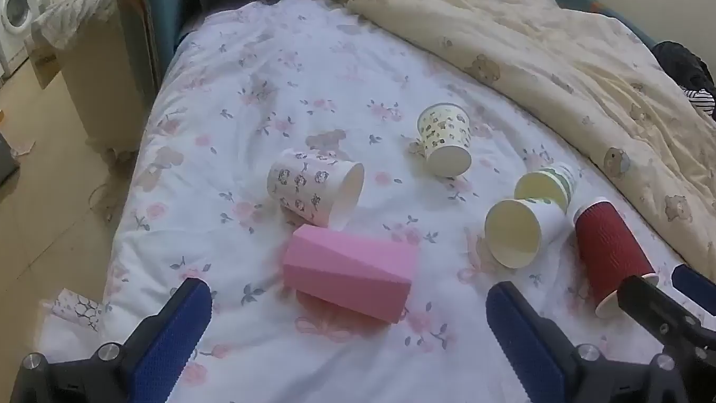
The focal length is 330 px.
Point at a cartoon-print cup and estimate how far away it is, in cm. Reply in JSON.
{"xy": [314, 185], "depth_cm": 27.3}
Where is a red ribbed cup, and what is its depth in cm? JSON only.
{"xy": [610, 254], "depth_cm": 26.5}
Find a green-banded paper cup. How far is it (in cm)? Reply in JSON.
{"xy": [548, 183], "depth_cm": 31.9}
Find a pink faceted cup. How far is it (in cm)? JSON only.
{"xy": [350, 278], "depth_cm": 22.8}
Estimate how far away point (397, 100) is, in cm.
48.1
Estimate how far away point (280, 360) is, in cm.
21.8
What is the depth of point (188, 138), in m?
0.34
